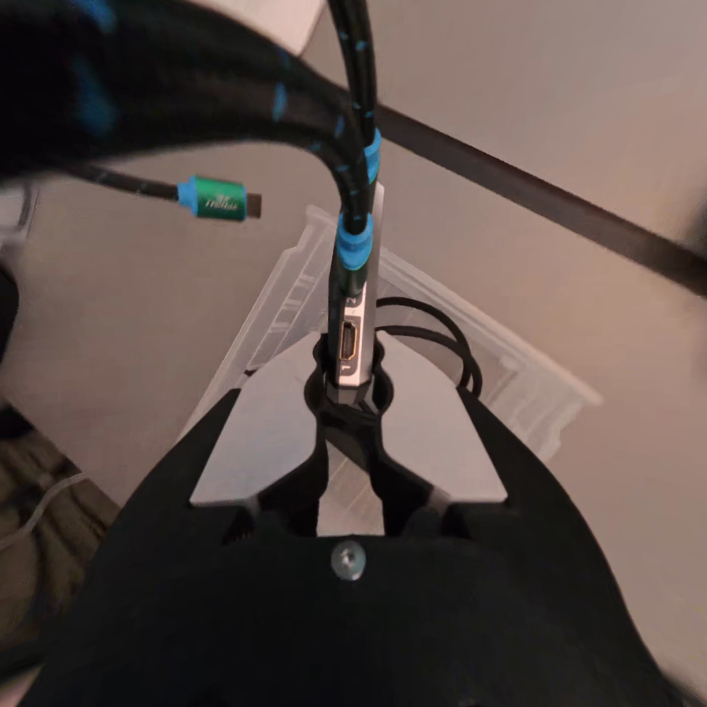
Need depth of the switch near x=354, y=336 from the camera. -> It's roughly 11.1 cm from the lens.
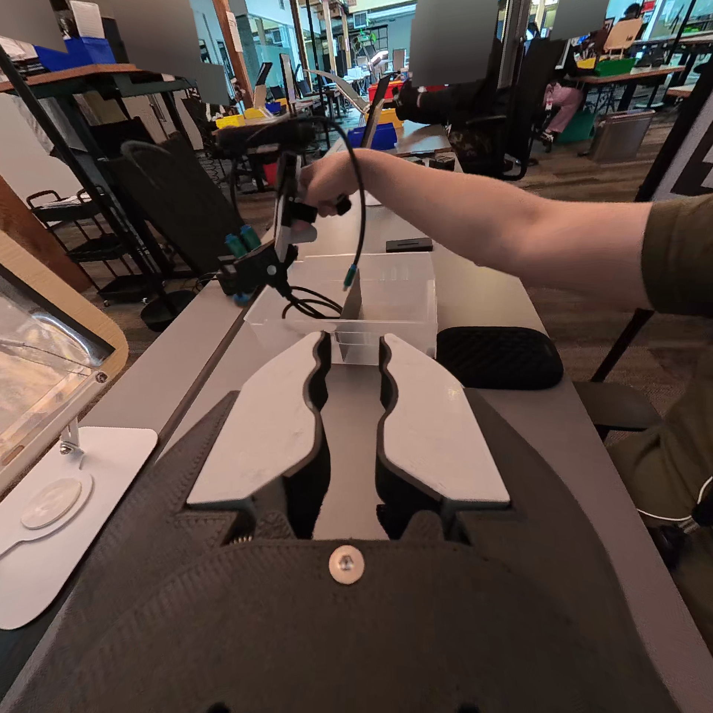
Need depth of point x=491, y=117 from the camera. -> It's roughly 164.6 cm from the lens.
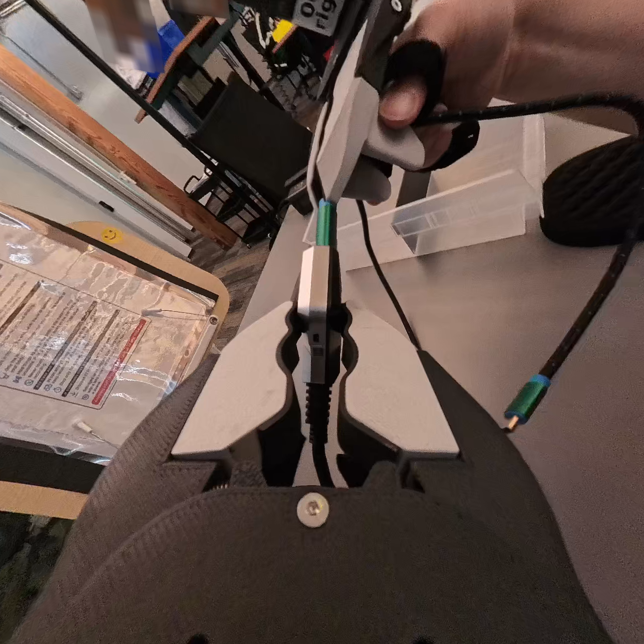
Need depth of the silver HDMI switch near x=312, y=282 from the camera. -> It's roughly 11.5 cm from the lens.
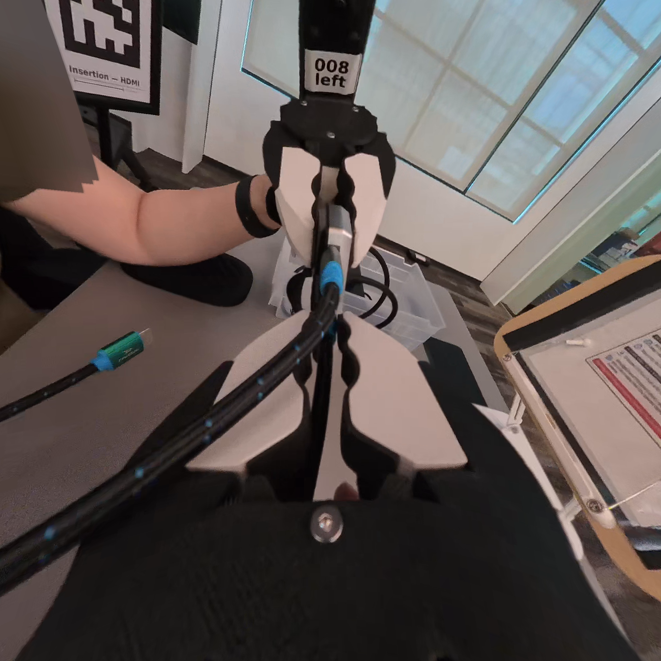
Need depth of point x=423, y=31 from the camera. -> It's roughly 206.3 cm from the lens.
